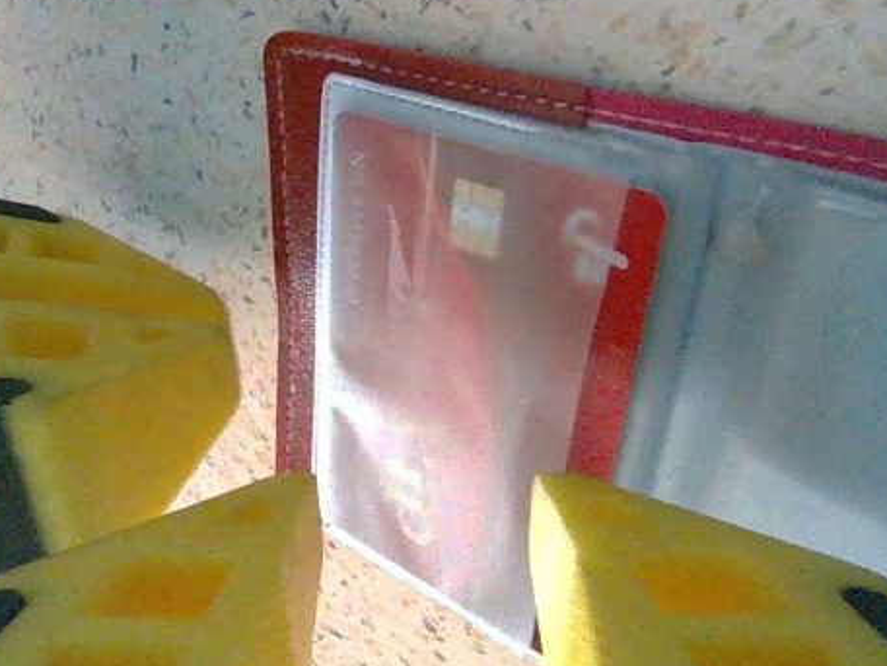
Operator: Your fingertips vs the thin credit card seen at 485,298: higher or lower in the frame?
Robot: The fingertips are lower in the frame.
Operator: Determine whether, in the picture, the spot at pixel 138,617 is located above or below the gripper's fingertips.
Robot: The spot at pixel 138,617 appears below the gripper's fingertips in the picture.
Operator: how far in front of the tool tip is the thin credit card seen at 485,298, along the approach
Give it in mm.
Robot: Roughly 30 millimeters.
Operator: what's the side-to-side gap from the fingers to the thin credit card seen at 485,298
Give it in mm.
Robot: 9 millimeters right or so.
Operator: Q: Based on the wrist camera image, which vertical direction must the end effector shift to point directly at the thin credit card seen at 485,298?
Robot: Camera frame says up.
